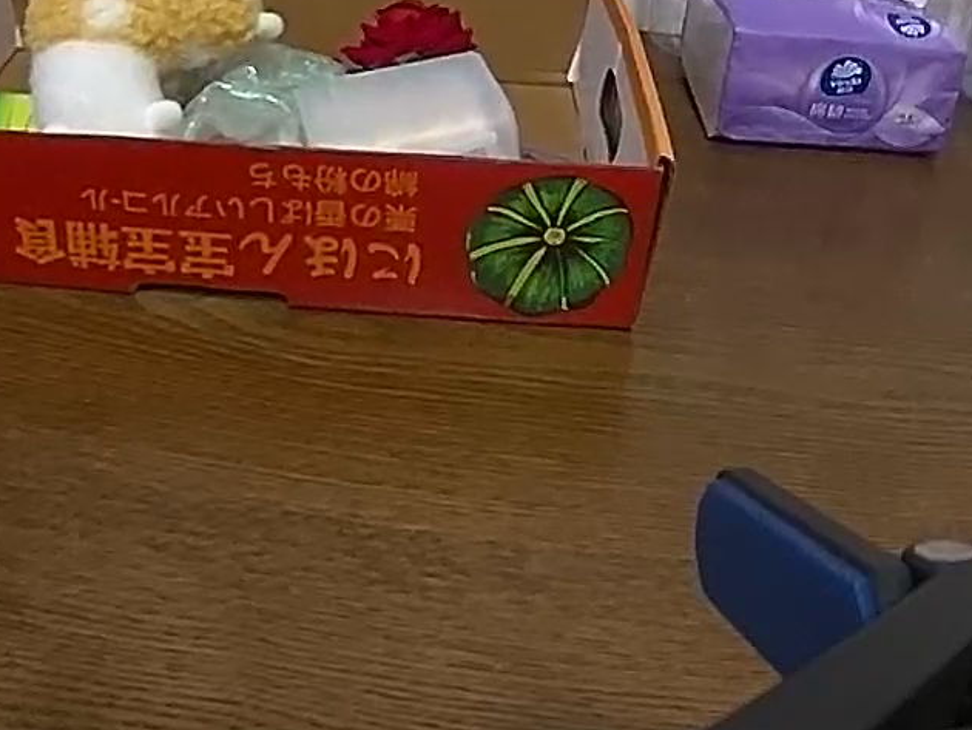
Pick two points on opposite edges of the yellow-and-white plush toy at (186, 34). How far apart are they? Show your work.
Real size ≈ 11.3 cm
Edge pixels: (27, 48), (281, 26)
Apparent size = √((281 - 27)² + (48 - 26)²) = 255 px
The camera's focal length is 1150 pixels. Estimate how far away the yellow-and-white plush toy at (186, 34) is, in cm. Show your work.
Depth = focal length · real size / apparent size = 1150 · 11.3 / 255 = 51.0 cm
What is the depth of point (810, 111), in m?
0.557
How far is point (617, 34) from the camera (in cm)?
51.5
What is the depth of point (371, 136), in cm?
46.7
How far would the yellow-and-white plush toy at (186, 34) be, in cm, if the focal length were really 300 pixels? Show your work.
Depth = focal length · real size / apparent size = 300 · 11.3 / 255 = 13.3 cm
